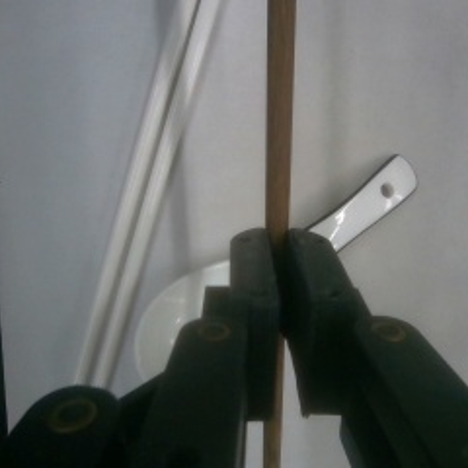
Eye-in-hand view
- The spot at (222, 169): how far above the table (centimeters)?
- 0.0 centimetres
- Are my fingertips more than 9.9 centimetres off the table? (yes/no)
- no
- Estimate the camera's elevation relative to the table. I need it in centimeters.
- 16.8 centimetres
